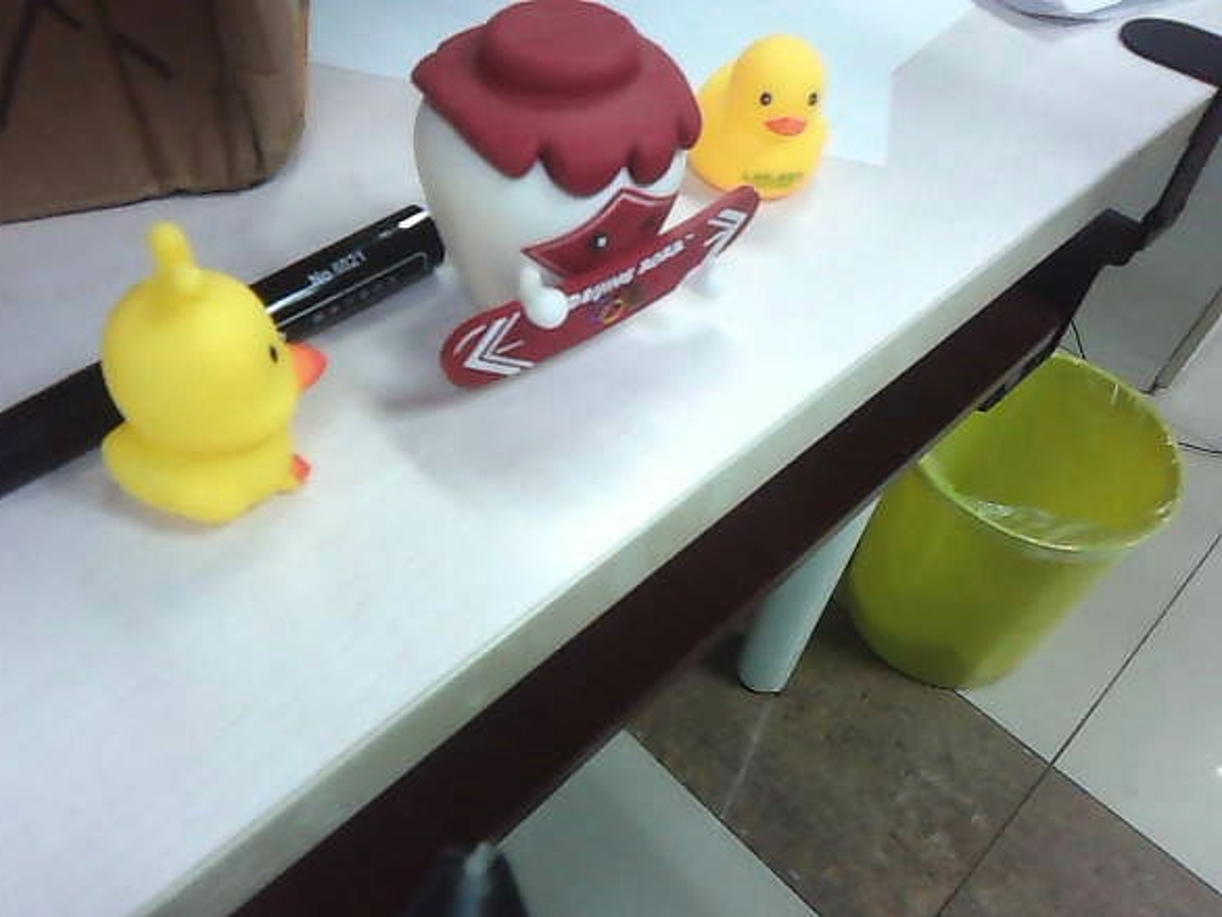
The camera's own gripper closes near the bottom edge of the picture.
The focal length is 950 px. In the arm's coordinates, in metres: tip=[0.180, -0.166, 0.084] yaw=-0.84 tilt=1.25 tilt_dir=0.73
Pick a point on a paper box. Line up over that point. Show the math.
Paper box: pixel (84, 86)
Spot straight below the gripper: below the picture
Gap right in the picture ≈ -0.121 m
Gap up in the picture ≈ 0.211 m
Picture right, in the arm's axes = (cos(yaw), sin(yaw)) = (cos(-0.84), sin(-0.84)) = (0.667, -0.745)
Picture up, in the arm's axes = (-sin(yaw), cos(yaw)) = (0.745, 0.667)
Move = gap right × picture right + gap up × picture up = -0.121 × (0.667, -0.745) + 0.211 × (0.745, 0.667) = (0.076, 0.231) m
Goal = tip + move = (0.180, -0.166) + (0.076, 0.231) = (0.256, 0.065) m
Distance to move = √(0.076² + 0.231²) = 0.243 m
Lined up before moving (within 0.02 m)? 0.243 ≥ 0.02, so no
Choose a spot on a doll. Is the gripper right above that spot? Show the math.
Doll: pixel (550, 166)
Spot straight below the gripper: below the picture
Gap right in the picture ≈ 0.002 m
Gap up in the picture ≈ 0.150 m
Picture right, in the arm's axes = (cos(yaw), sin(yaw)) = (cos(-0.84), sin(-0.84)) = (0.667, -0.745)
Picture up, in the arm's axes = (-sin(yaw), cos(yaw)) = (0.745, 0.667)
Move = gap right × picture right + gap up × picture up = 0.002 × (0.667, -0.745) + 0.150 × (0.745, 0.667) = (0.113, 0.099) m
Goal = tip + move = (0.180, -0.166) + (0.113, 0.099) = (0.293, -0.067) m
Distance to move = √(0.113² + 0.099²) = 0.150 m
Lined up (within 0.02 m)? 0.150 ≥ 0.02, so no
